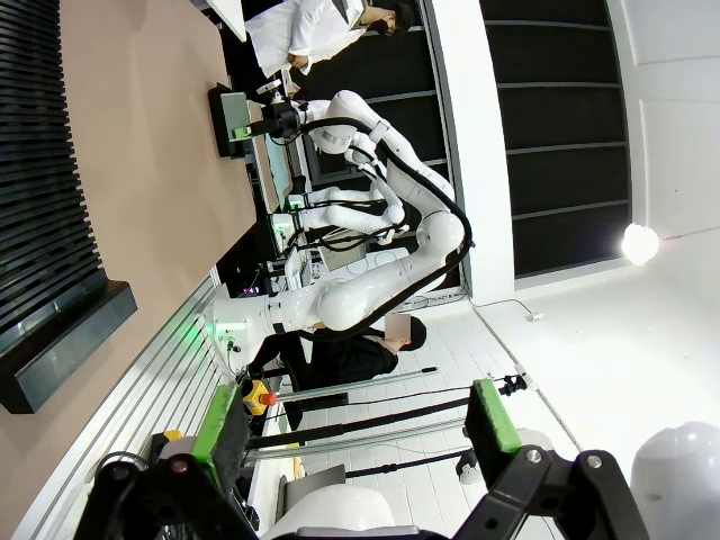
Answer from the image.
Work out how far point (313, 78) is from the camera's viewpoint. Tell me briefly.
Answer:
Measured from the camera, point (313, 78) is 4.70m away.
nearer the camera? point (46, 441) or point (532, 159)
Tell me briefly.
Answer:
Weighing point (46, 441) against point (532, 159) for camera distance, the nearer is point (46, 441).
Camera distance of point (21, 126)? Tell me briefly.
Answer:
The distance from the camera to point (21, 126) is 0.23m.
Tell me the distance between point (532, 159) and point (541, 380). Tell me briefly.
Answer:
Going straight from point (532, 159) to point (541, 380) covers 3.01m.
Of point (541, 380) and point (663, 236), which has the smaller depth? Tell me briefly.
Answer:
Measured from the camera, the closer of point (541, 380) and point (663, 236) is point (541, 380).
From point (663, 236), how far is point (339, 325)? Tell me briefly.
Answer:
The segment joining point (663, 236) and point (339, 325) has a length of 5.88m.
